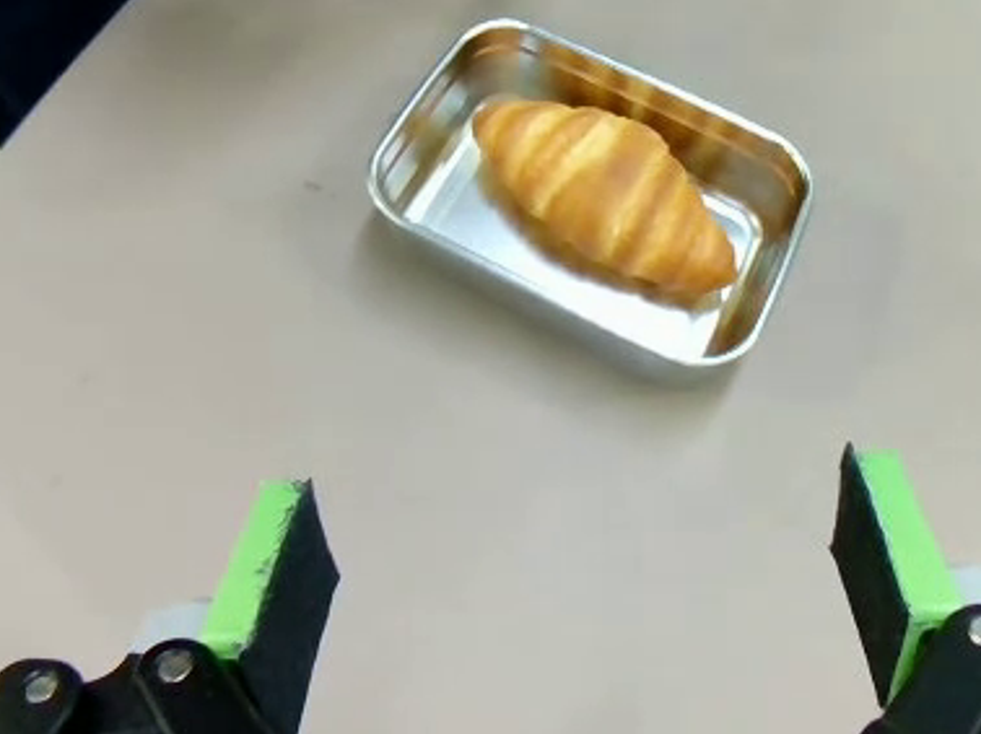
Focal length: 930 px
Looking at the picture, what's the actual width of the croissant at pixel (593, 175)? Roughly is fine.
3 inches.
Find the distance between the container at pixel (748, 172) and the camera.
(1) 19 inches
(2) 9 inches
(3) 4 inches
1
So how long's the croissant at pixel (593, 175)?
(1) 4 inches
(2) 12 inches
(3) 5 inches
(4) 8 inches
3
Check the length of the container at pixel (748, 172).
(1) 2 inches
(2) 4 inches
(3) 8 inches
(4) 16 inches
3
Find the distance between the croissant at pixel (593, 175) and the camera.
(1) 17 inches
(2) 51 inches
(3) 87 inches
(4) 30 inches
1
